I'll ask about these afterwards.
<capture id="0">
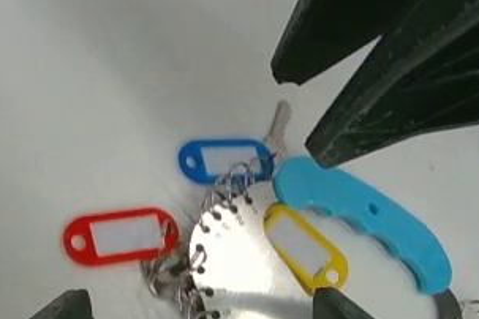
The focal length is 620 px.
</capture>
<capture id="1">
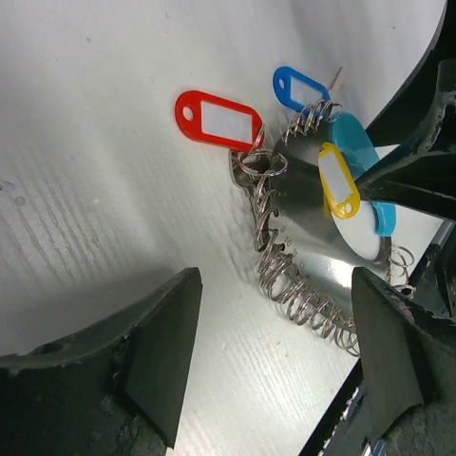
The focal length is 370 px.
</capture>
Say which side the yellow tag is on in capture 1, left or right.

Right

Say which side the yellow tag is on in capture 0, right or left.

Right

